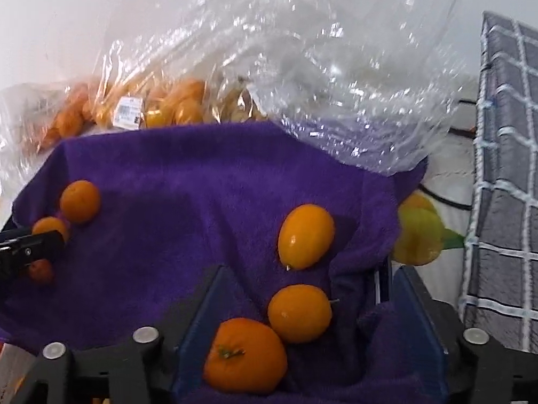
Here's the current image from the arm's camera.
Prompt: Someone wants to drag the round orange fruit @ (299, 311) to the purple towel @ (192, 200). Do they drag it right or left in the picture?
Response: left

Prompt: Relative to the camera, is the purple towel @ (192, 200) closer or farther than the round orange fruit @ (299, 311)?
Response: farther

Prompt: Is the round orange fruit @ (299, 311) narrow enough to fit in the gripper, which opens to 0.043 m?
Response: yes

Prompt: quick one: in the image, would the round orange fruit @ (299, 311) go down or up to get to the purple towel @ (192, 200)?
Response: up

